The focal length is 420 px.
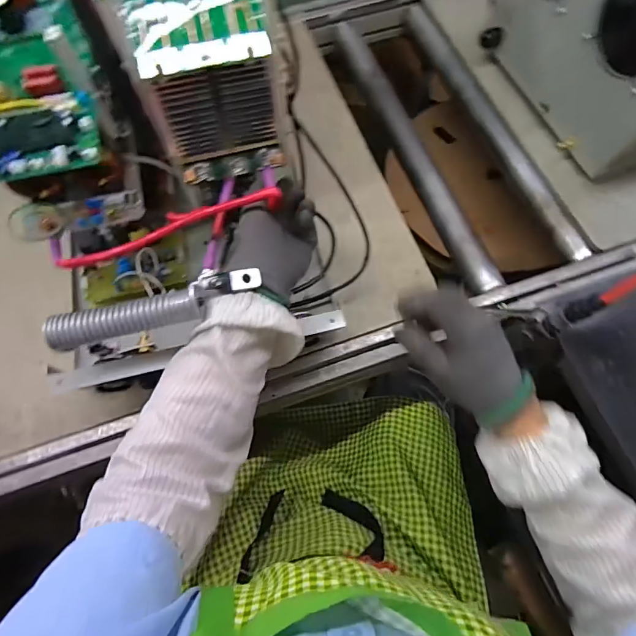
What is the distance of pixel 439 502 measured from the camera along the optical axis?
56.6 centimetres

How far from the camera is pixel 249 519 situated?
1.893ft

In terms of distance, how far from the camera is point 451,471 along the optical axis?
60.0 centimetres

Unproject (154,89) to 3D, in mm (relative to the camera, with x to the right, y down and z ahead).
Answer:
(-153, -213, 390)

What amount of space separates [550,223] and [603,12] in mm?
255

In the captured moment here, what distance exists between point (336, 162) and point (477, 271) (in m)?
0.26

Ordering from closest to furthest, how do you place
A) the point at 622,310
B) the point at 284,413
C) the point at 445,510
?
1. the point at 622,310
2. the point at 445,510
3. the point at 284,413

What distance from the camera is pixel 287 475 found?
64.5 cm

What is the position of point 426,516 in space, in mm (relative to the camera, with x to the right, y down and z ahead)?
(136, 250, 524)

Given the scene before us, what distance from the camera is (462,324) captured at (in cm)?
35.8

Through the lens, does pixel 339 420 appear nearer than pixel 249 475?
No

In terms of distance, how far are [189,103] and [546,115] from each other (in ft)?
1.73

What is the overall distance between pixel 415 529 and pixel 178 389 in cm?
34.8

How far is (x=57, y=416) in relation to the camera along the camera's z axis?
0.51 m

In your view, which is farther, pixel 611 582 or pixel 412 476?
pixel 412 476

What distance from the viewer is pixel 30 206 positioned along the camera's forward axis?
429 mm

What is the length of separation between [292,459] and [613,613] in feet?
1.43

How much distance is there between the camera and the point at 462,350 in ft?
1.18

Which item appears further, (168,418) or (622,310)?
(622,310)

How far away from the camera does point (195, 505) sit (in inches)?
12.99

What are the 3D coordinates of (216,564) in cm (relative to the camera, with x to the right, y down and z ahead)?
(-13.0, 31.6, 53.5)

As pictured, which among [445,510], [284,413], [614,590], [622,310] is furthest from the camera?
[284,413]

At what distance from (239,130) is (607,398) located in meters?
0.53
